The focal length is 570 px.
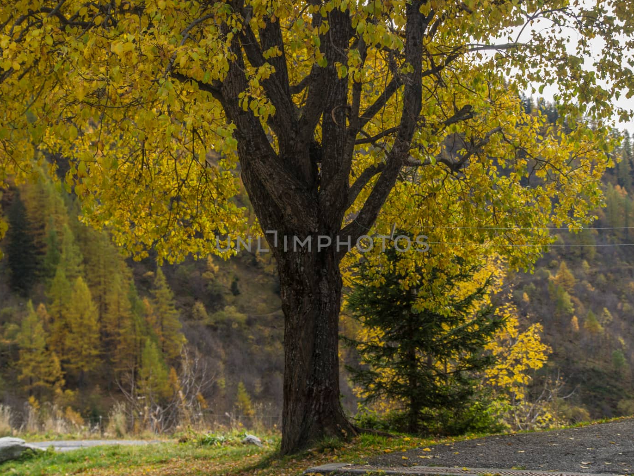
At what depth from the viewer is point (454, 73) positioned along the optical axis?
7708mm

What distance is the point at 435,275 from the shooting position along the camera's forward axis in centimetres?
941

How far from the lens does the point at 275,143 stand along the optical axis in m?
9.52

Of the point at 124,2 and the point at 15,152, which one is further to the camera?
the point at 124,2

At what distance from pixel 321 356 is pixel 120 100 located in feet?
11.3

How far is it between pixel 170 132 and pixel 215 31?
125 cm

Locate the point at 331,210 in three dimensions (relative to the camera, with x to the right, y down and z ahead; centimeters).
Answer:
(16, -31, 642)

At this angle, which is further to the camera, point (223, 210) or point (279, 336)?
point (279, 336)

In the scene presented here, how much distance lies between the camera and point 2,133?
4115mm

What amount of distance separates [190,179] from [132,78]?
6.16 meters

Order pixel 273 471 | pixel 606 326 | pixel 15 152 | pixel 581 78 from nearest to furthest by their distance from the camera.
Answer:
1. pixel 15 152
2. pixel 273 471
3. pixel 581 78
4. pixel 606 326

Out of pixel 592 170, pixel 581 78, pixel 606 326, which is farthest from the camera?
pixel 606 326

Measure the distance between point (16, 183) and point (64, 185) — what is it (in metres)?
1.40

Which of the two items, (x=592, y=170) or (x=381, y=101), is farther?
(x=592, y=170)

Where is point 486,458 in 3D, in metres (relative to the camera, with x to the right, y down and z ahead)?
(1.51, 1.96, 5.00)

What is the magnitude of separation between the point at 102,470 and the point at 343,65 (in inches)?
272

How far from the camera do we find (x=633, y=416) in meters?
7.72

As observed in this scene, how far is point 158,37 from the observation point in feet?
13.2

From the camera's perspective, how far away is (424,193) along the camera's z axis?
8.49 metres

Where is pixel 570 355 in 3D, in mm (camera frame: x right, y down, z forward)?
(30127, 13911, 66770)

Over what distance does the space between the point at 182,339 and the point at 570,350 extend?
45954 mm

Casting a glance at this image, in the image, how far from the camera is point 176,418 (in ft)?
66.2

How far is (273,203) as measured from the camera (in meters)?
6.57
